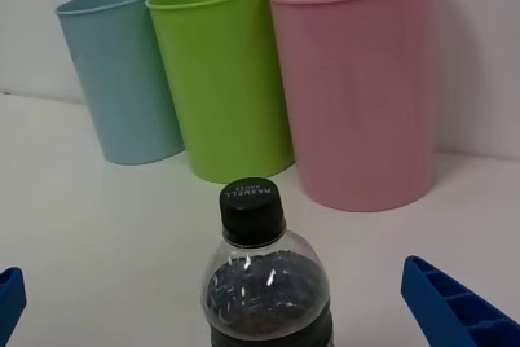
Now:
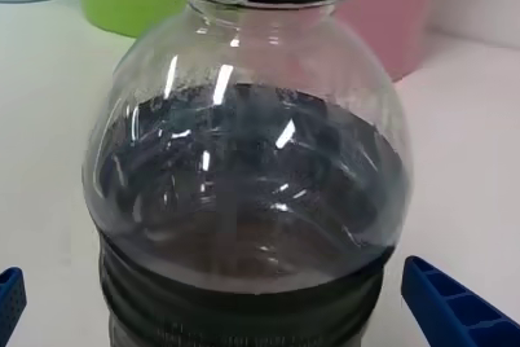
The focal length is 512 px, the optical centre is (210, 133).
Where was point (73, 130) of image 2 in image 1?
[190, 259]
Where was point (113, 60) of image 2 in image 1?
[212, 204]
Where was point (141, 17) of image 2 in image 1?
[229, 170]
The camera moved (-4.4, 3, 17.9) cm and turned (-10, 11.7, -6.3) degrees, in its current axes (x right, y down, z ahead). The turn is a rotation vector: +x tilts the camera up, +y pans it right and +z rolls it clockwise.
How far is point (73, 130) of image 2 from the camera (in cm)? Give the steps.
In image 1: (190, 259)
Lens distortion: small
Without the rotation = (190, 259) rotated by (10, -11.7, 6.3) degrees = (76, 161)
Shift in y = 161 - 130 = 31 px
Pixels from centre = 161 - 133 = 28 px
Depth = (focal length * move down - pixels from centre * move ahead) / shift = (512 * 3 - 28 * 17.9) / 31 = (1536 - 501.2) / 31 = 1034.8 / 31 = 33.4 cm
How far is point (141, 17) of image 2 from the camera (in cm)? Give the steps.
In image 1: (229, 170)
Lens distortion: small
Without the rotation = (229, 170) rotated by (10, -11.7, 6.3) degrees = (124, 76)
Shift in y = 76 - 17 = 59 px
Pixels from centre = 76 - 133 = -57 px
Depth = (focal length * move down - pixels from centre * move ahead) / shift = (512 * 3 - (-57) * 17.9) / 59 = (1536 - (-1020.3)) / 59 = 2556.3 / 59 = 43.3 cm
